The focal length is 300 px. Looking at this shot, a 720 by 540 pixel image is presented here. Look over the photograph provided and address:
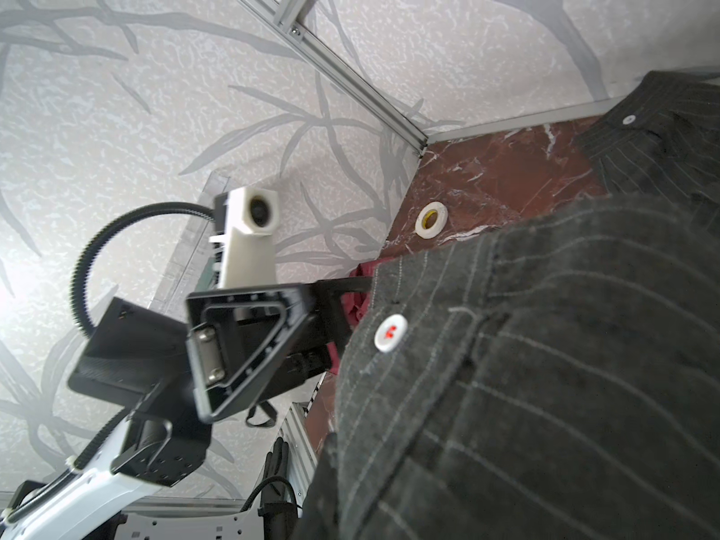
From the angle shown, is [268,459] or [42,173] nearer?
[42,173]

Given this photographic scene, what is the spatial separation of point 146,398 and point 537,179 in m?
0.55

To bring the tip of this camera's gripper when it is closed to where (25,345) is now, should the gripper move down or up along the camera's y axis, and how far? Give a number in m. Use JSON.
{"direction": "down", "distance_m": 0.080}

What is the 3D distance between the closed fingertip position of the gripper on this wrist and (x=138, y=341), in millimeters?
197

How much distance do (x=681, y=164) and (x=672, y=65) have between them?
0.13m

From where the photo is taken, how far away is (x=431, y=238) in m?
0.61

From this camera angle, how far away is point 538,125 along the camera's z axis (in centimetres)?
51.2

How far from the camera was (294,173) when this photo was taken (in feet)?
2.24

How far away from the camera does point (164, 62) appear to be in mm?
528

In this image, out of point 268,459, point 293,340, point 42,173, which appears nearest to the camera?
point 293,340

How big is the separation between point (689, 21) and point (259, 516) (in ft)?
2.59

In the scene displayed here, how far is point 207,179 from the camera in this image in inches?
23.72

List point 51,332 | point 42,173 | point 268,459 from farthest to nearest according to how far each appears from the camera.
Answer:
point 268,459 → point 51,332 → point 42,173

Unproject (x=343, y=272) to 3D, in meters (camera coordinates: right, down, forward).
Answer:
(-0.049, 0.008, 0.800)

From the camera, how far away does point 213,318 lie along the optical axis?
15.8cm

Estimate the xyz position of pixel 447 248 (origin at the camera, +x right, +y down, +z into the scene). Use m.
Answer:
(0.026, -0.006, 0.094)

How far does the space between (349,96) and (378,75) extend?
8.6cm

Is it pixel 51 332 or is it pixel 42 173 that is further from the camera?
pixel 51 332

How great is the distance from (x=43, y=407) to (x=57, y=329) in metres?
0.15

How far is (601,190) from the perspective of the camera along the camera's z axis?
0.40 meters

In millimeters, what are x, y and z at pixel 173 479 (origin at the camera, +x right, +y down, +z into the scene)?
(-166, 175, 257)

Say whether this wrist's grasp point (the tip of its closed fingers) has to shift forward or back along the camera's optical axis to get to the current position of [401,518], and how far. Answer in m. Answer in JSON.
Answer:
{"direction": "back", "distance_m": 0.038}

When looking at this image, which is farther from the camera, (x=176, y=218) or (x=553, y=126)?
(x=176, y=218)

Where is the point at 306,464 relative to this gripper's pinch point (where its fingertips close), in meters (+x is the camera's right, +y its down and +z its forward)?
(-0.114, 0.356, 0.575)

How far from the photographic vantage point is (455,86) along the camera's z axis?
1.895ft

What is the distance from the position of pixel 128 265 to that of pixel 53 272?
0.375ft

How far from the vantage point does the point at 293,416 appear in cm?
78.1
